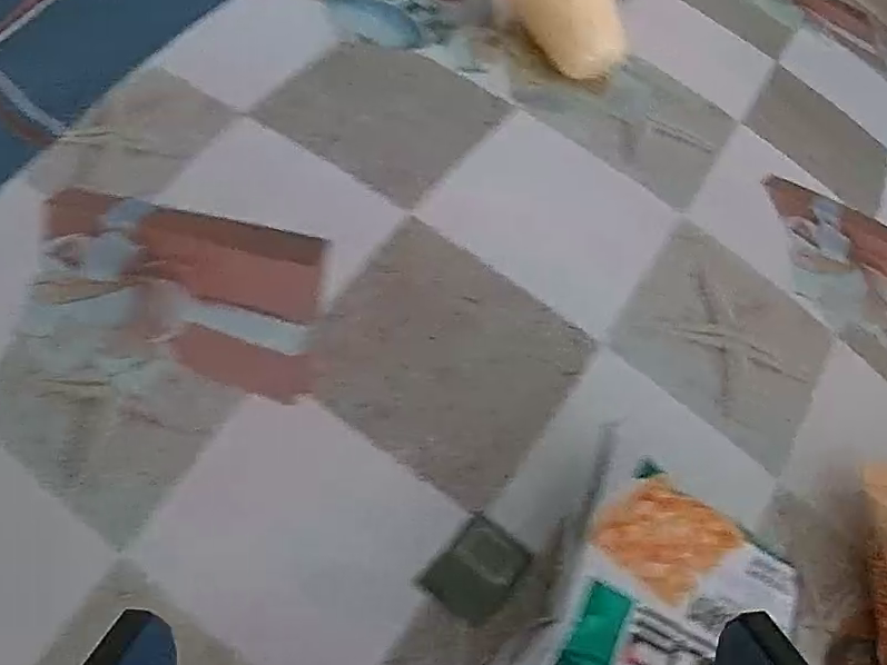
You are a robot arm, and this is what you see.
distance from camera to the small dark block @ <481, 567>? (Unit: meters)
0.164 m
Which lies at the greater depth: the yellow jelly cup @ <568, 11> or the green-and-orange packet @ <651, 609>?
the yellow jelly cup
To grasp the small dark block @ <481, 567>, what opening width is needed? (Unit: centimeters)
2.1 cm
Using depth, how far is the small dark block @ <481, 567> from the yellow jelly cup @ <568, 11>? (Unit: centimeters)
17.9 cm
